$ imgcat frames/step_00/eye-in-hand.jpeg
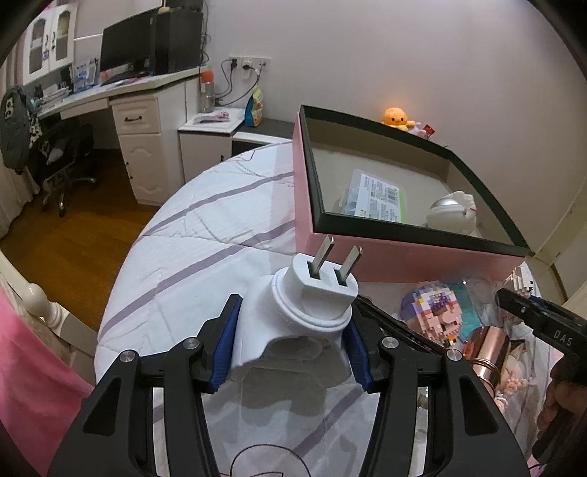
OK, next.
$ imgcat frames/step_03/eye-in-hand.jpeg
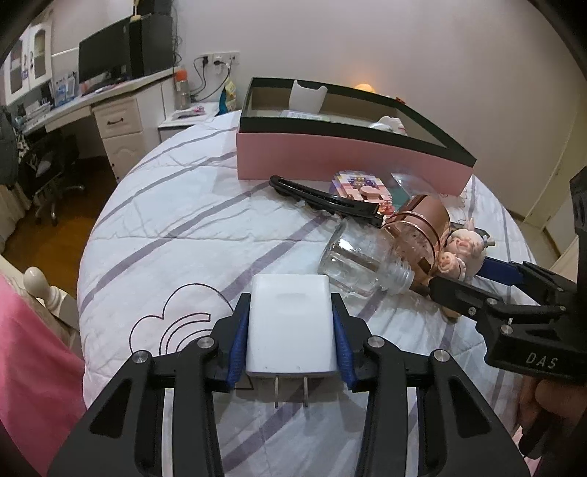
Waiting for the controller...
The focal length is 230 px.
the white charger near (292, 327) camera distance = 9 centimetres
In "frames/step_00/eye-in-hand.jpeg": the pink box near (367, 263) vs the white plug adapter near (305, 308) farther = The pink box
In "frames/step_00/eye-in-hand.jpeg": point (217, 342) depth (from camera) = 7 centimetres
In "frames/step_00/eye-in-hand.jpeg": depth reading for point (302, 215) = 16 centimetres
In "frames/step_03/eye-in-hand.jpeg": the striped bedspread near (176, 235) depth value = 14 centimetres
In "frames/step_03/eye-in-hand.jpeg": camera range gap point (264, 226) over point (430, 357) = 9 centimetres
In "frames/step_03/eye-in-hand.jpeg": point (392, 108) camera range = 35 centimetres
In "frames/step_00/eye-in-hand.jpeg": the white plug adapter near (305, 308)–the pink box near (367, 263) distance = 8 centimetres
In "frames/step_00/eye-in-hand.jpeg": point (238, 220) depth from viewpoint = 18 centimetres
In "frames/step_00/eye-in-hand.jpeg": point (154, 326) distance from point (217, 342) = 7 centimetres
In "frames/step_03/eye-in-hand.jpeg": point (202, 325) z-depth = 11 centimetres
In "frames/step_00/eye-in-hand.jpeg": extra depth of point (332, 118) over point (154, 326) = 17 centimetres
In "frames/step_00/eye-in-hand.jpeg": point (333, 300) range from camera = 8 centimetres
